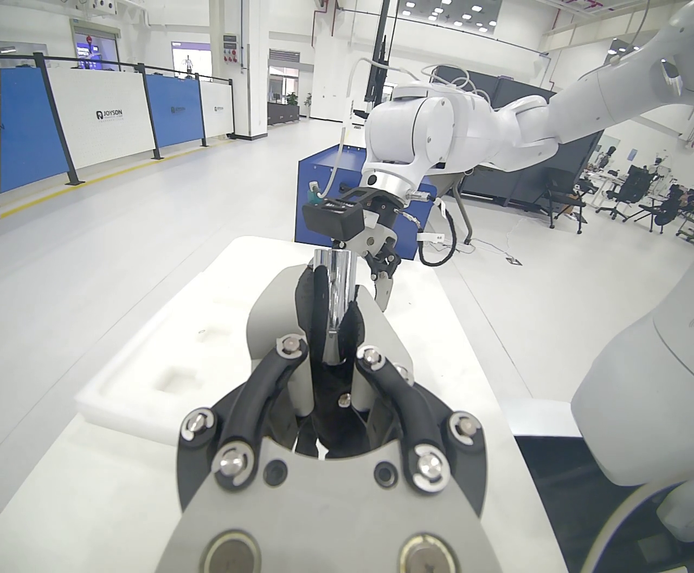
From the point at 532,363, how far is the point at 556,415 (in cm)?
85.7

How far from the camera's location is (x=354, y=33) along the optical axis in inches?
222.80

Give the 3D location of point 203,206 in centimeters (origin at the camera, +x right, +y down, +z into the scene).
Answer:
(-124.2, -81.7, 246.7)

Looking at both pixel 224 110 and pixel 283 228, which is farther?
pixel 224 110

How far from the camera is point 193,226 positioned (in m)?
2.118

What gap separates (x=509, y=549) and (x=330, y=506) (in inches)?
14.12

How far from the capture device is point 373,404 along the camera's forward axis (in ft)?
0.274

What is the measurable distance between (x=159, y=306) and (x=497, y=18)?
27.187ft

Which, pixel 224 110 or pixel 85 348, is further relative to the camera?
pixel 224 110

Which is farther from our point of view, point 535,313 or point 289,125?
point 289,125

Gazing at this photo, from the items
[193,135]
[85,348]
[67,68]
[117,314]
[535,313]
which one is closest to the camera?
[85,348]

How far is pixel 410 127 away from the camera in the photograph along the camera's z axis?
1.006ft

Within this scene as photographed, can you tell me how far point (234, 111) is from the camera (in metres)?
5.408

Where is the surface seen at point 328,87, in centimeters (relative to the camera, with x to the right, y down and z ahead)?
(-7.9, -513.8, 634.6)

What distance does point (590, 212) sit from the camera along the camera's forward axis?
466.6cm

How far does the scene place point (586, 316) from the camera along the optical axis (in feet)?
6.166

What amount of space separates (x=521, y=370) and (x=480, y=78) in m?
3.583

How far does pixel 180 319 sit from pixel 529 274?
2.773 m

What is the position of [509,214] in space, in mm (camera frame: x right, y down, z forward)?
(2654, -1144, 3774)

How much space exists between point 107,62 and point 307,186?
394.5 centimetres

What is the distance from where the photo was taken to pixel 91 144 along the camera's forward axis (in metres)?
2.723

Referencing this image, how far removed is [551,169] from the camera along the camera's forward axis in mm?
3601

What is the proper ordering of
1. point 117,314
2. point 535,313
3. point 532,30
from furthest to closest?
point 532,30
point 535,313
point 117,314
